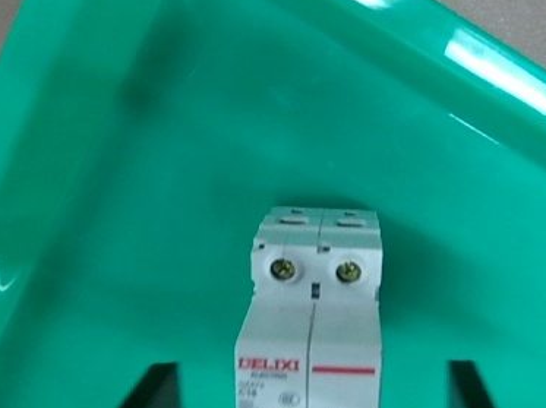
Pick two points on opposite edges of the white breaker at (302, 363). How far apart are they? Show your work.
Physical span: about 3.4 cm
Endpoints: (234, 363), (381, 363)
Apparent span = 381 - 234 = 147 px
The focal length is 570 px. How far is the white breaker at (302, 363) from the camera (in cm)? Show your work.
Distance from the camera = focal length * physical span / apparent span = 570 * 3.4 / 147 = 13.2 cm
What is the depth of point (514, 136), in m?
0.180
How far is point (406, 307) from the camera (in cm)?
20.0
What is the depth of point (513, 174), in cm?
18.8
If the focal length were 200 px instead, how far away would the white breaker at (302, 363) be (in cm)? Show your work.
Distance from the camera = focal length * physical span / apparent span = 200 * 3.4 / 147 = 4.6 cm
